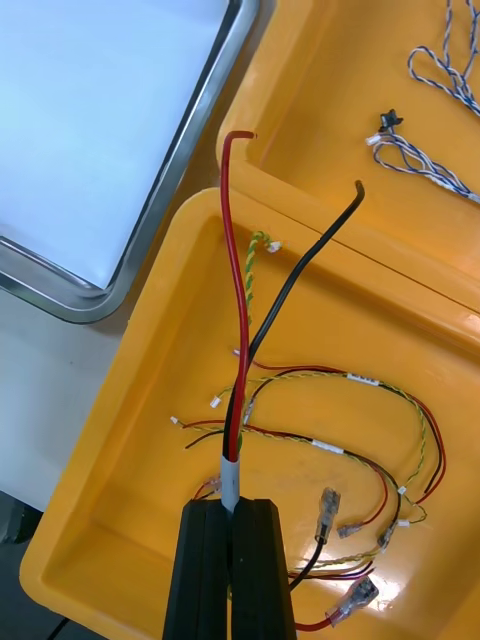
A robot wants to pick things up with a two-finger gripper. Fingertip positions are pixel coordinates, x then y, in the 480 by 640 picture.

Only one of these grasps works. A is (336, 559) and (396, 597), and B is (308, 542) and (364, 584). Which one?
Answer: A

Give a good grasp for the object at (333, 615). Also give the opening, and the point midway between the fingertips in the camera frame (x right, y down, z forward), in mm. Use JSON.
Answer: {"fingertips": [[327, 589], [363, 613]], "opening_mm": 36, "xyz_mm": [92, 229, 317]}

